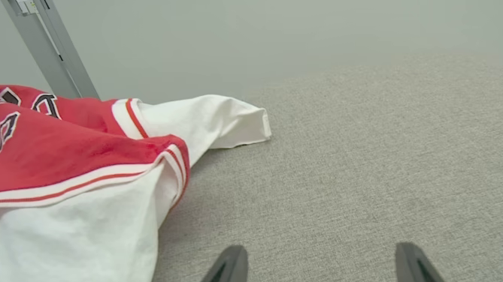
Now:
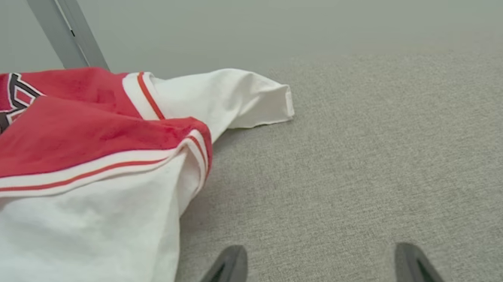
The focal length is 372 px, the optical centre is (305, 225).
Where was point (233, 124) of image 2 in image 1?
[214, 144]
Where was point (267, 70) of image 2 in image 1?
[247, 95]
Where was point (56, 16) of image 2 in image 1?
[46, 44]
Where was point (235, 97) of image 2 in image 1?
[216, 120]
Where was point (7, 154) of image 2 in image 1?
[7, 170]
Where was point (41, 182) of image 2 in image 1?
[36, 195]
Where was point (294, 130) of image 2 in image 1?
[271, 149]
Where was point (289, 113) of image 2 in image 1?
[266, 134]
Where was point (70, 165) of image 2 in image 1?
[62, 179]
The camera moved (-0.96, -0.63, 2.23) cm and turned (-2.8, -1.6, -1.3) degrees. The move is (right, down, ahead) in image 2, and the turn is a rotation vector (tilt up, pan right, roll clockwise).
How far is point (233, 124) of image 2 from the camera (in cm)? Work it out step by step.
Match in image 1: (214, 144)
Lens distortion: small
Without the rotation = (214, 144) rotated by (2.8, 1.6, 1.3) degrees = (226, 123)
Disparity in x = 226 − 233 = -7 px, too small to triangulate
Estimated depth ≈ 28.8 cm
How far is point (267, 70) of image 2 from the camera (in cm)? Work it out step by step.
Match in image 1: (247, 95)
Lens distortion: small
Without the rotation = (247, 95) rotated by (2.8, 1.6, 1.3) degrees = (260, 74)
Disparity in x = 260 − 267 = -7 px, too small to triangulate
Estimated depth ≈ 39.6 cm
